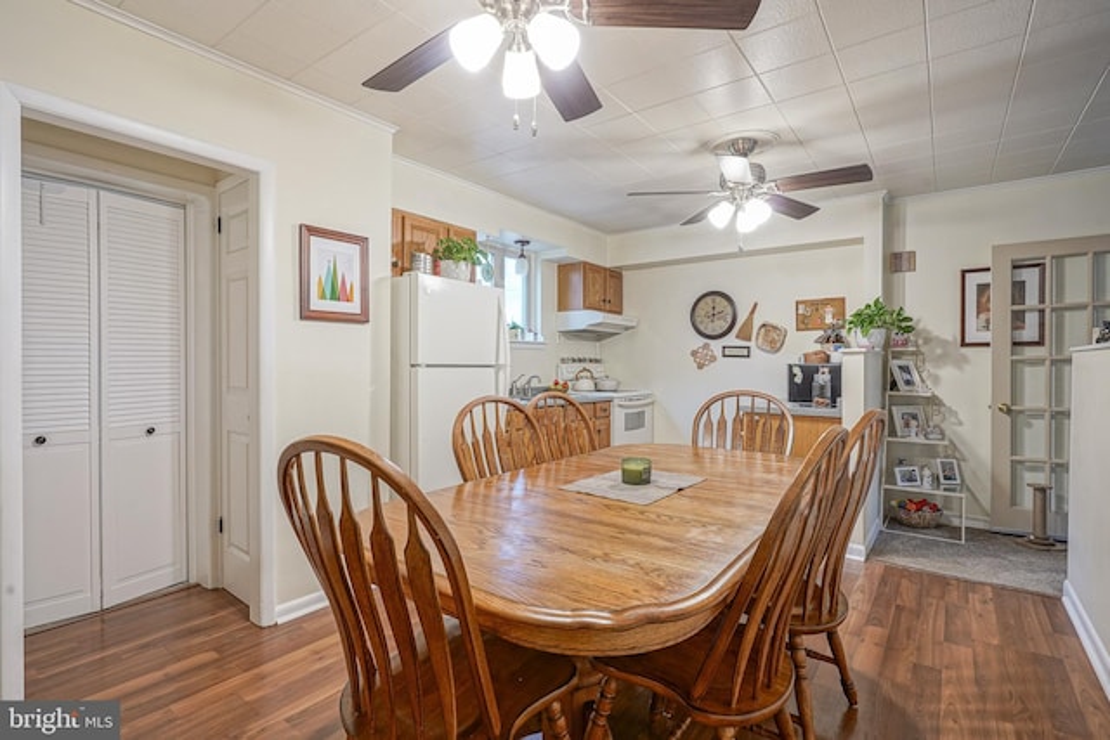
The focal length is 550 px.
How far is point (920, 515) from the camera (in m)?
3.857
